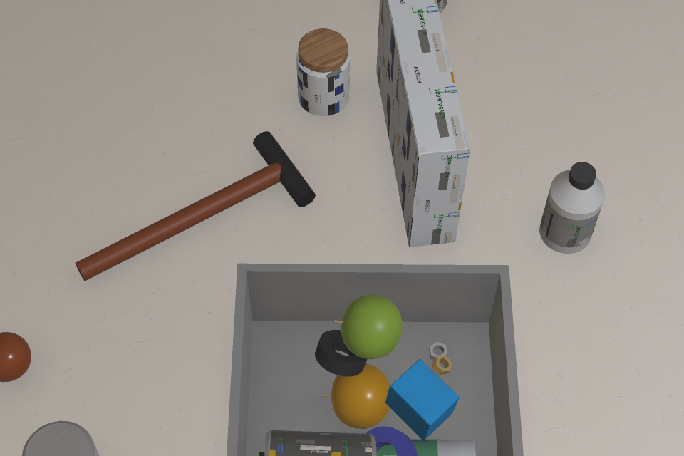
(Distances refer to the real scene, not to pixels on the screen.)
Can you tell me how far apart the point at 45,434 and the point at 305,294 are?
0.325 metres

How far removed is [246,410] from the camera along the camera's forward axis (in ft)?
4.524

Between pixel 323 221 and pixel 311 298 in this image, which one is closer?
pixel 311 298

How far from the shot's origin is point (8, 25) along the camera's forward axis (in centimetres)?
169.9

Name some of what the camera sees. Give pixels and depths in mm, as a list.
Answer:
- nut (437, 346): 1433 mm

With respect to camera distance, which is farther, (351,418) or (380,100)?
(380,100)

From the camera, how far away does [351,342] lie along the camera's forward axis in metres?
1.306

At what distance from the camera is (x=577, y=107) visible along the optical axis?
1.629 m

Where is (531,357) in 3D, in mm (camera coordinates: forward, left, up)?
(1437, -221, -151)

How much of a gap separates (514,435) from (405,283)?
219mm

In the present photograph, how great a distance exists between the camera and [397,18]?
4.748 feet

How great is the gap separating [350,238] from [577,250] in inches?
10.93

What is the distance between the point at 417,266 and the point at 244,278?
0.191 metres

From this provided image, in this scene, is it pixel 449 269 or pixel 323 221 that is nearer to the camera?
pixel 449 269

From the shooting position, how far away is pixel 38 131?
1604 mm

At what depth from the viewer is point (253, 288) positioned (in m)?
1.391

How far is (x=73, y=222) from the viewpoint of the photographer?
1.531 metres

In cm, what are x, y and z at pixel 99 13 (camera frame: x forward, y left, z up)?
(171.1, 33.7, 29.8)
